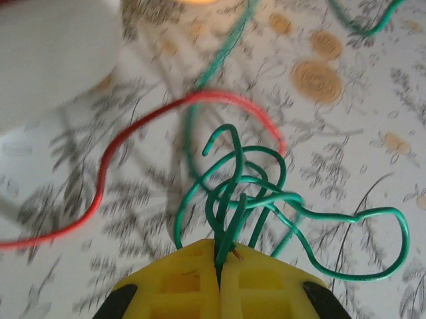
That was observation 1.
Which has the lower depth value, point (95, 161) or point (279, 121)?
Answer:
point (95, 161)
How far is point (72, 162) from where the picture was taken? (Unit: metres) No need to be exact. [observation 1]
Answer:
about 0.13 m
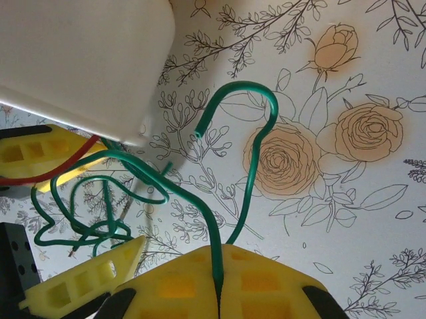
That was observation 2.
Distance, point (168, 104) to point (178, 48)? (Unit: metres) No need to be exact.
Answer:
about 0.03 m
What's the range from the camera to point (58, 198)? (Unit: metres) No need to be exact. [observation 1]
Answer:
about 0.12 m
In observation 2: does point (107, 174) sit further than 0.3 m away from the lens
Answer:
no
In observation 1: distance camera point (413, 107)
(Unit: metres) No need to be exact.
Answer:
about 0.19 m
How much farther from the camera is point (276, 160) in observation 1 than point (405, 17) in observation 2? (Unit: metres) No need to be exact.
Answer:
0.05 m
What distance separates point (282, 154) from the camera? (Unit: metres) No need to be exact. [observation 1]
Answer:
about 0.15 m
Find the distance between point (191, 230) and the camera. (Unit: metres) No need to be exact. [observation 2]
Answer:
about 0.17 m
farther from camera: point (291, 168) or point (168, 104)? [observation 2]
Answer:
point (168, 104)
